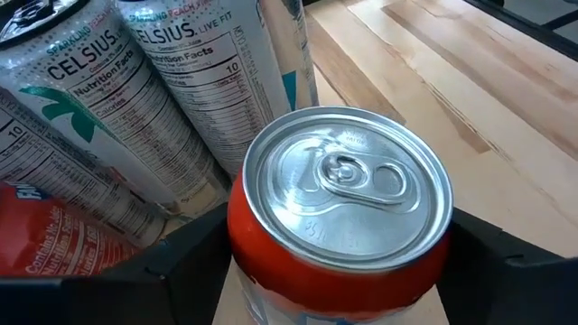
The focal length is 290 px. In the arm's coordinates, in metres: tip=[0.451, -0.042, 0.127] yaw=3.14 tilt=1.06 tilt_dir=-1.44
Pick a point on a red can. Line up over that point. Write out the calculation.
Red can: at (348, 189)
Spot straight below the gripper: (317, 215)
Offset right in the image ≈ 0.013 m
Offset up in the image ≈ -0.012 m (as if seen from straight overhead; perspective puts the point's pixel above the landing spot)
Image right, in the arm's axes = (cos(yaw), sin(yaw)) = (cos(3.14), sin(3.14)) = (-1.000, 0.002)
Image up, in the arm's axes = (-sin(yaw), cos(yaw)) = (-0.002, -1.000)
Move = offset right × image right + offset up × image up = 0.013 × (-1.000, 0.002) + (-0.012) × (-0.002, -1.000) = (-0.013, 0.012) m
Goal = tip + move = (0.451, -0.042) + (-0.013, 0.012) = (0.438, -0.030) m
Distance to move = √((-0.013)² + 0.012²) = 0.018 m
Lined up already (within 0.02 m)? 0.018 < 0.02, so yes
